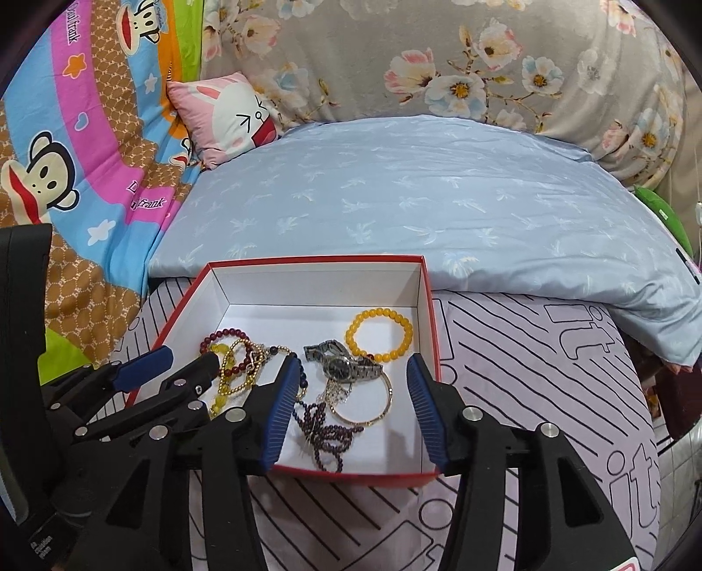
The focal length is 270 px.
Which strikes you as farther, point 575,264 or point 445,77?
point 445,77

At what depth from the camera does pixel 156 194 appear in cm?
44.2

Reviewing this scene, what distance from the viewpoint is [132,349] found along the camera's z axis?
0.874 feet

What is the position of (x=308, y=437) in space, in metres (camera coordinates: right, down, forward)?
(-0.034, 0.107, 0.185)

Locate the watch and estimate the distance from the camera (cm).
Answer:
[345,365], 21.9 cm

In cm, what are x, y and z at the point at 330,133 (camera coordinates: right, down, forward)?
(-7.2, -52.0, 76.4)

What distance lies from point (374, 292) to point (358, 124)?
793 millimetres

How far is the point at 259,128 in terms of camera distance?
76.0cm

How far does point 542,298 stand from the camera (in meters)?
0.266

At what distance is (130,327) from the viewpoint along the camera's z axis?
297 millimetres

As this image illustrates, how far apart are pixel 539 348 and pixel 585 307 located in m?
0.119

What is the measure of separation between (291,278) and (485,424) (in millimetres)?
233

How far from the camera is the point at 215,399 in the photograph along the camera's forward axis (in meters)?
0.217

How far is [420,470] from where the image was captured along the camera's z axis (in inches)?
6.46

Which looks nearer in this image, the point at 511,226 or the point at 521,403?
the point at 521,403

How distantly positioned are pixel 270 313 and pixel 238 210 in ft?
0.760

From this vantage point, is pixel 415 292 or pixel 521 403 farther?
pixel 415 292

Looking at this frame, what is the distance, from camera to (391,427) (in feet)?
0.632
